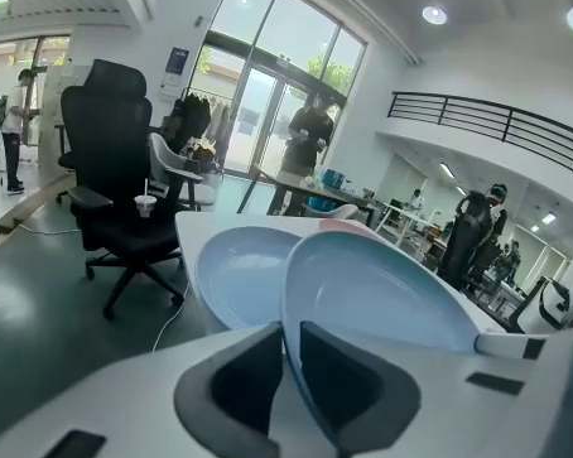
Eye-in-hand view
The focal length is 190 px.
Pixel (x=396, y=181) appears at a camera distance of 19.3 ft.
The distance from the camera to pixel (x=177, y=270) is 3.7 ft.
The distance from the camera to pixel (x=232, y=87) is 10.3 ft.
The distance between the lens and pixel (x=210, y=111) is 9.3 ft.
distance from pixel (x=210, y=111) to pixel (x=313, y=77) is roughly 8.1 ft
